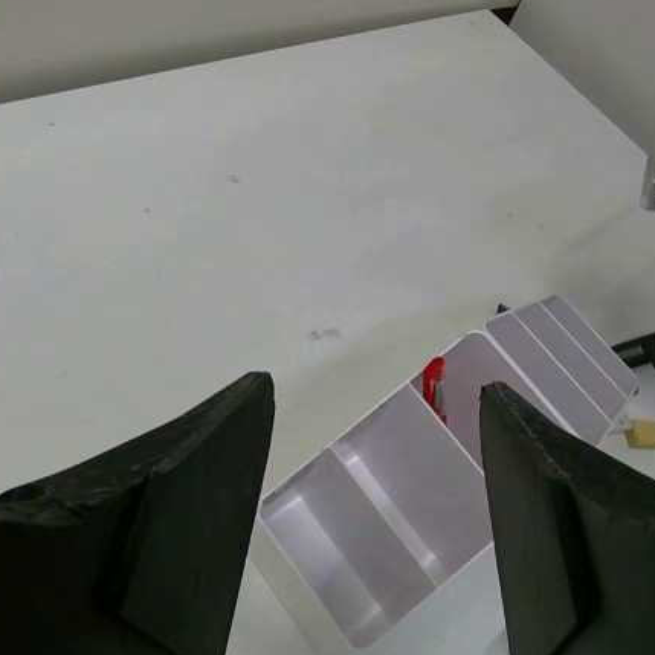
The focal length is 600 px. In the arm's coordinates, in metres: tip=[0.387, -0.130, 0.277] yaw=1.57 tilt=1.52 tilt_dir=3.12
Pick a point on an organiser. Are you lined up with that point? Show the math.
Organiser: at (361, 538)
Going straight down, the gripper lands at: (245, 602)
Offset right in the picture ≈ 0.055 m
Offset up in the picture ≈ 0.029 m
Picture right, in the arm's axes = (cos(yaw), sin(yaw)) = (cos(1.57), sin(1.57)) = (0.001, 1.000)
Picture up, in the arm's axes = (-sin(yaw), cos(yaw)) = (-1.000, 0.001)
Move = offset right × picture right + offset up × picture up = 0.055 × (0.001, 1.000) + 0.029 × (-1.000, 0.001) = (-0.029, 0.055) m
New position = tip + move = (0.387, -0.130) + (-0.029, 0.055) = (0.358, -0.075) m
Length of the move = √((-0.029)² + 0.055²) = 0.062 m
Lined up (within 0.02 m)? 0.062 ≥ 0.02, so no
